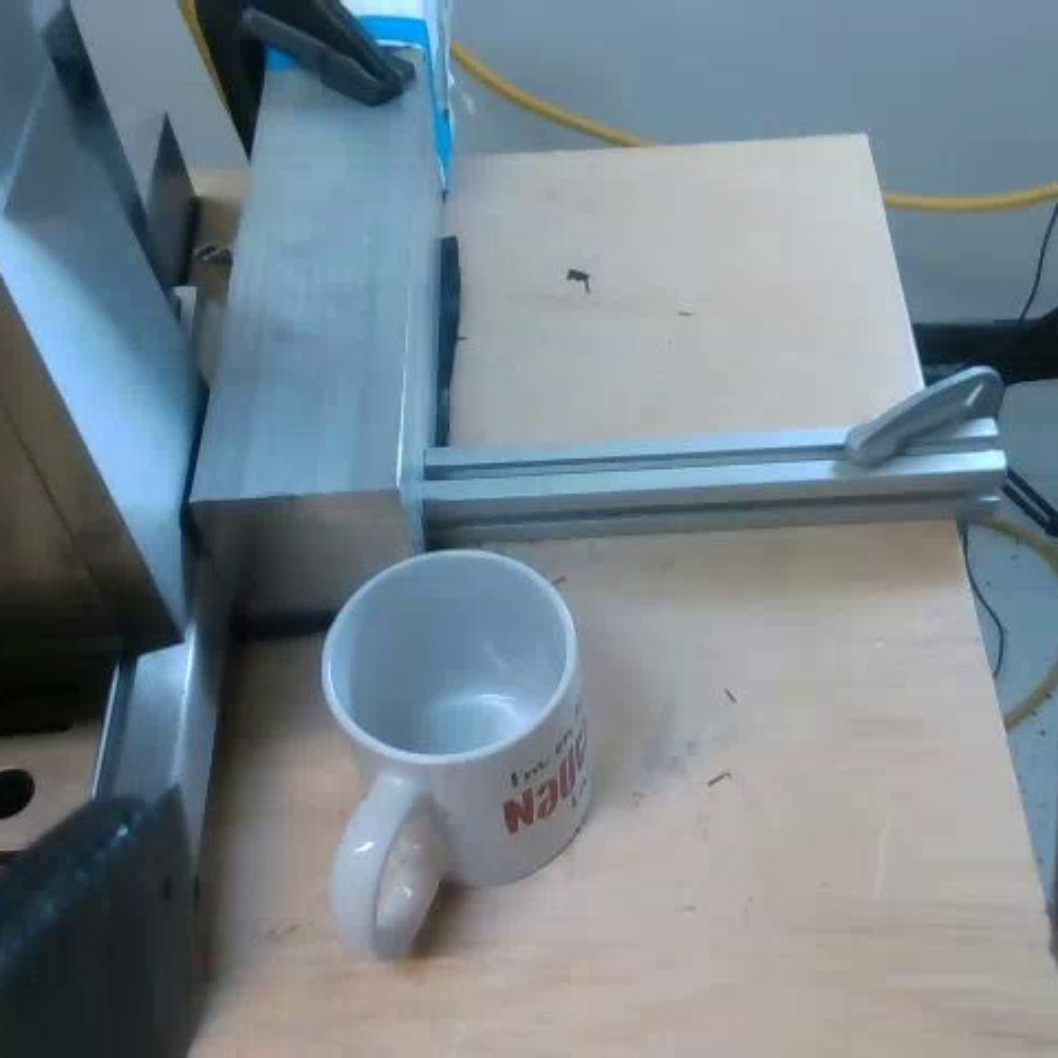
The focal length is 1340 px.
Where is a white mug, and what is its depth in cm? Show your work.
Location: (459, 684)
Endpoints: (448, 553), (462, 881)
Size in the image = sqrt((462 - 448)^2 + (881 - 553)^2) = 328 px
True size: about 11.5 cm
Distance from the camera = focal length * true size / size in the image = 1340 * 11.5 / 328 = 47.0 cm
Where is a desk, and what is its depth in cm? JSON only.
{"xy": [746, 287], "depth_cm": 66.0}
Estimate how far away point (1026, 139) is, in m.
1.351
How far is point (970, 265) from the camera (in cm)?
145.8
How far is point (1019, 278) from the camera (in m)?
1.471
